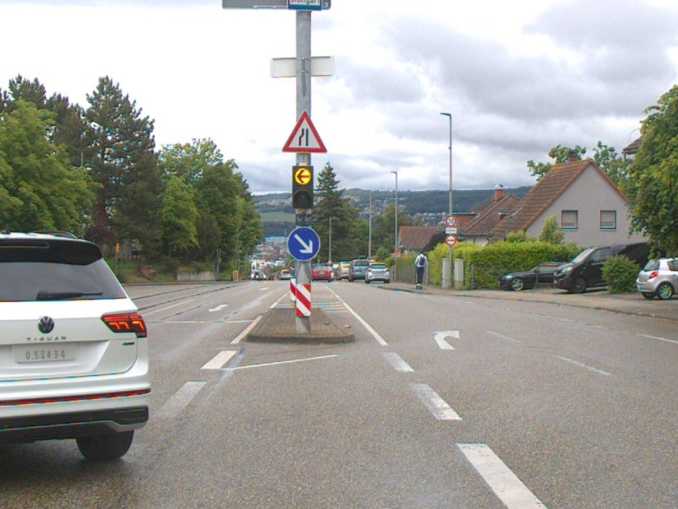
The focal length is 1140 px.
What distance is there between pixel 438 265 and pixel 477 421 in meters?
56.5

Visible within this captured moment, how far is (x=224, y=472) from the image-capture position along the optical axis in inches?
312

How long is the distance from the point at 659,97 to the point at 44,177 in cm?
4839

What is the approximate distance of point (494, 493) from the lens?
719 cm

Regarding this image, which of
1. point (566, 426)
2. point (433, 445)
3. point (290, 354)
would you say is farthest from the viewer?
point (290, 354)

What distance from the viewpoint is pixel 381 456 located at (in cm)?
856

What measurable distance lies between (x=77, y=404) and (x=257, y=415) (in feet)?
12.5

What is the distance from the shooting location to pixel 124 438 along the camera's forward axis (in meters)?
7.80

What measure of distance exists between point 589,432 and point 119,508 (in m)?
4.43

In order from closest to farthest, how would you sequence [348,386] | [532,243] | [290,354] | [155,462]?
[155,462], [348,386], [290,354], [532,243]

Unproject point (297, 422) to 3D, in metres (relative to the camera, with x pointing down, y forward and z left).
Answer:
(1.45, 10.38, 0.38)

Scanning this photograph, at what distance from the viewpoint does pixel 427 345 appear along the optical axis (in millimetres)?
19359

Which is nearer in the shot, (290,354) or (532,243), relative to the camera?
(290,354)

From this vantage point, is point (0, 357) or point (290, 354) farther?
point (290, 354)

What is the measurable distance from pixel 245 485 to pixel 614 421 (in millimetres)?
4366

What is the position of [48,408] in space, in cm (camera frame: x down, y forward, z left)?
(90, 705, 179)

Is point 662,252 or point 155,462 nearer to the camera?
point 155,462

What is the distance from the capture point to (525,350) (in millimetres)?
18473

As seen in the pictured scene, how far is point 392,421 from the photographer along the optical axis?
1041cm

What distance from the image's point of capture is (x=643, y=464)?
8.33 m

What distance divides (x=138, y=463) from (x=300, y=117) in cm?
1311

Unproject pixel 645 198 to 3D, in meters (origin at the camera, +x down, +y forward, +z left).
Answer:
(-1.58, 33.13, -8.99)

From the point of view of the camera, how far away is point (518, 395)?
12.3 meters
